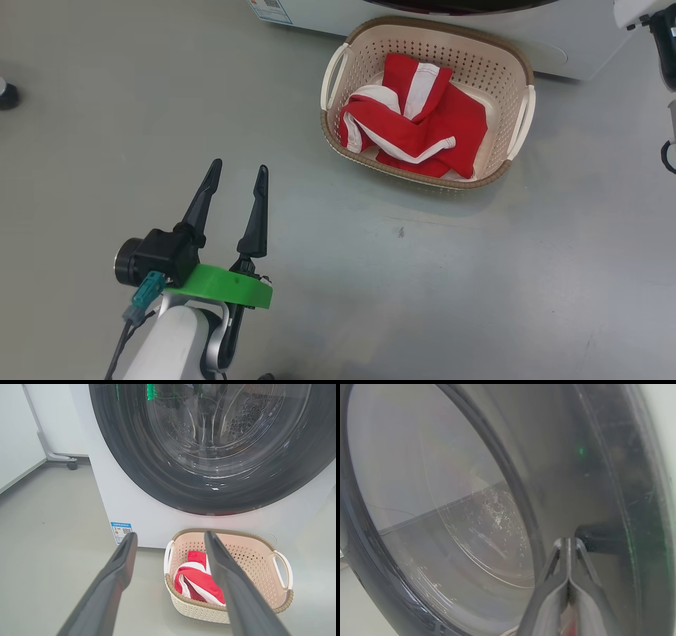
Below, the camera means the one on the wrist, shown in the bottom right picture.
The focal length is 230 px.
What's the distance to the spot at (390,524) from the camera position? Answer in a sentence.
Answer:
It's 33.7 centimetres away.
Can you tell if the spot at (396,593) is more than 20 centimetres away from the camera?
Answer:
yep
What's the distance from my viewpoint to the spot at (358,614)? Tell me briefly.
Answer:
76.9 centimetres, roughly.
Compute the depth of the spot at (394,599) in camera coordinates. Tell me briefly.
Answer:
Close to 33.2 centimetres.
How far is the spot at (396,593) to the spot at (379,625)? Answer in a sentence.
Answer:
That's roughly 48.7 centimetres.
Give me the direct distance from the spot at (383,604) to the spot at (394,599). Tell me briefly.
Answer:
Roughly 2.5 centimetres in a straight line.
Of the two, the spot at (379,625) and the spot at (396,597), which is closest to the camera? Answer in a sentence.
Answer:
The spot at (396,597) is the nearer one.
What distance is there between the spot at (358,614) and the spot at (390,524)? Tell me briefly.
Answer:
Approximately 61.2 centimetres.
